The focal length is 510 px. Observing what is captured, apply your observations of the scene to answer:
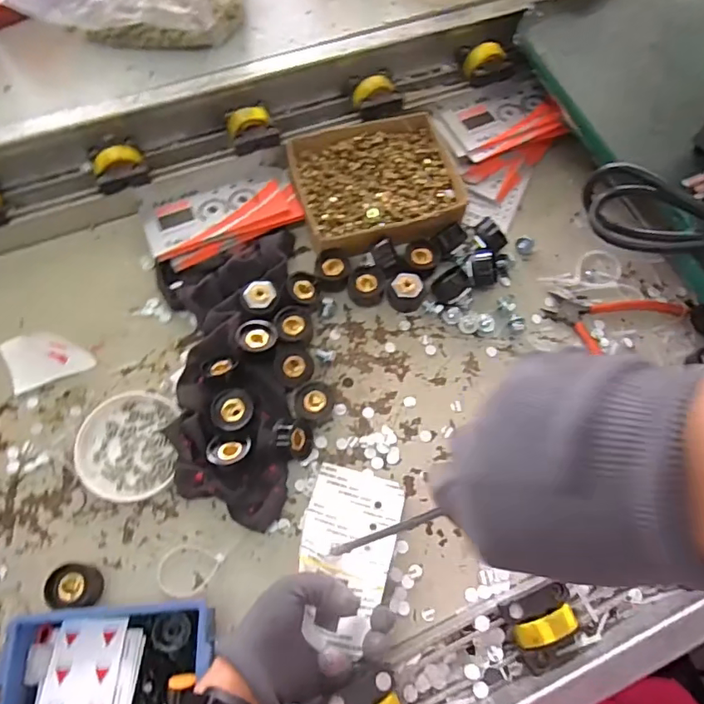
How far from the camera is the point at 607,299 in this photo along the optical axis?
550 mm

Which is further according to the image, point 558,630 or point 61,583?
point 61,583

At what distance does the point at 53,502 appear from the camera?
0.448 metres

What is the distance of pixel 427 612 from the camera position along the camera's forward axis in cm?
41.7

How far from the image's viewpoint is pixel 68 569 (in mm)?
410

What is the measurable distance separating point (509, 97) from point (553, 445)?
0.580 metres

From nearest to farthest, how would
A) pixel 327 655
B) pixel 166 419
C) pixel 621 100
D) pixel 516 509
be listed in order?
pixel 516 509, pixel 327 655, pixel 166 419, pixel 621 100

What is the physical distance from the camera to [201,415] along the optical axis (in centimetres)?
46.2

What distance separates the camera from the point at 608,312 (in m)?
0.547

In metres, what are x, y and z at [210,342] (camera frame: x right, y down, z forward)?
(-0.137, -0.009, 0.493)

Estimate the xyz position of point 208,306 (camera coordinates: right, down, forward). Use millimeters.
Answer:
(-143, -45, 510)

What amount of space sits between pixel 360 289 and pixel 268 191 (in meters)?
0.153

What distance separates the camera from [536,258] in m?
0.572

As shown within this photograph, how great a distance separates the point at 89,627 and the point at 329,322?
33.4cm

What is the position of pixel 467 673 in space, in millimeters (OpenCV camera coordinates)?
(87, 242, 369)

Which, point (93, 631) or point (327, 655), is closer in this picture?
point (327, 655)

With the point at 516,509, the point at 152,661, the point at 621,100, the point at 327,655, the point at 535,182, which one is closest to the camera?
the point at 516,509

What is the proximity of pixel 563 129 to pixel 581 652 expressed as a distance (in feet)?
1.703

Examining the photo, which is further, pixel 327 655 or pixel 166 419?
pixel 166 419

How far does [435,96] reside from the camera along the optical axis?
0.623 m

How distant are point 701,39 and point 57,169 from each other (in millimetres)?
711

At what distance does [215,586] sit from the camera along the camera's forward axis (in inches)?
16.63

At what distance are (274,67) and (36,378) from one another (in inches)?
16.08
